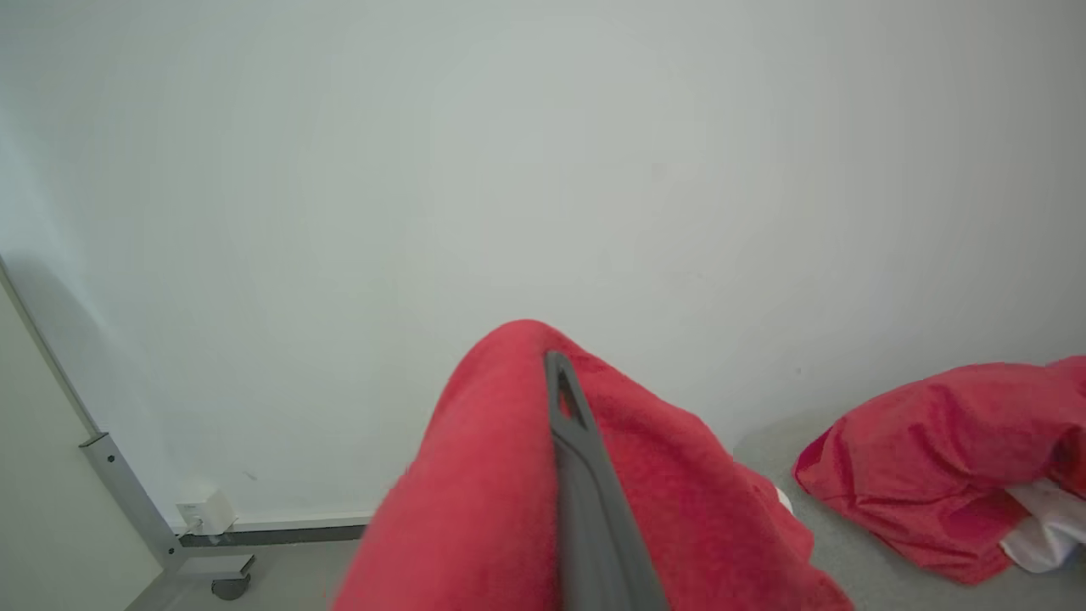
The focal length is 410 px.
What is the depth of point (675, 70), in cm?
50.0
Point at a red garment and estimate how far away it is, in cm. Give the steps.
Location: (967, 434)
Edges: (936, 375), (952, 578)
Apparent span = sqrt((952 - 936)**2 + (578 - 375)**2) = 204 px
True span ~ 11.6 cm
Distance = focal length * true span / apparent span = 410 * 11.6 / 204 = 23.3 cm
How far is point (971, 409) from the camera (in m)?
0.223
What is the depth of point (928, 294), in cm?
55.5
